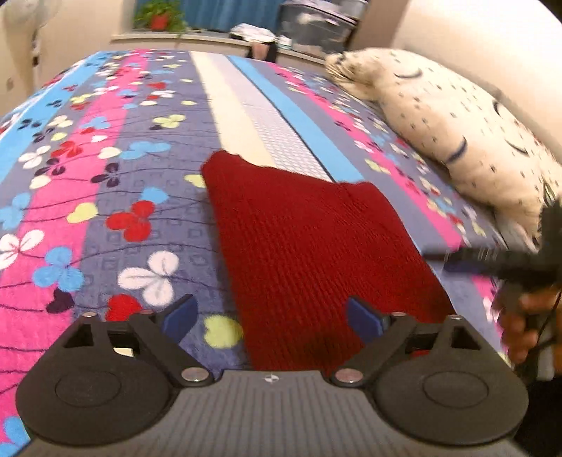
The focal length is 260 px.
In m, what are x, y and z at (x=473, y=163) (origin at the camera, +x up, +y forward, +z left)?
(0.233, 0.644, -0.651)

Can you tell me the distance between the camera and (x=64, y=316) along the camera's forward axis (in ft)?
0.60

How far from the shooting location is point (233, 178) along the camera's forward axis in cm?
28.1

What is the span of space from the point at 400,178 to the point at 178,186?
56.8 cm

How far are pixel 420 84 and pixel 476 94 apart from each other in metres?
0.28

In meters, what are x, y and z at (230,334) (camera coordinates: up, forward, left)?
(-0.093, 0.232, 0.041)

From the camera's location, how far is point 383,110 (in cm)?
103.7

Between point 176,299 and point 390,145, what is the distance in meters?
0.87

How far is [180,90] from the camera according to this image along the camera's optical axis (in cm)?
63.3

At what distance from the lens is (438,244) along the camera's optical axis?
459mm

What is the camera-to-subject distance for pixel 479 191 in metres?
0.66

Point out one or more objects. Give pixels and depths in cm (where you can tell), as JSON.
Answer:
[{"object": "cream speckled plush pillow", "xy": [456, 123], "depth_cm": 69.8}, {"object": "dark red knitted garment", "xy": [309, 246]}, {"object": "flowered bedspread", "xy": [105, 175], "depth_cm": 32.9}, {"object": "potted plant", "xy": [160, 17]}]

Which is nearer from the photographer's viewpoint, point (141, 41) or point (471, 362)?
point (471, 362)

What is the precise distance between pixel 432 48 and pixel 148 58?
1922 mm

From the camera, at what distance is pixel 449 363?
0.184 feet

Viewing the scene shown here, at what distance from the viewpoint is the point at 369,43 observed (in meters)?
1.69

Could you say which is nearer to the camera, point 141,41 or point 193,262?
point 193,262

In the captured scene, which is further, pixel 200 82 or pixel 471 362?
pixel 200 82
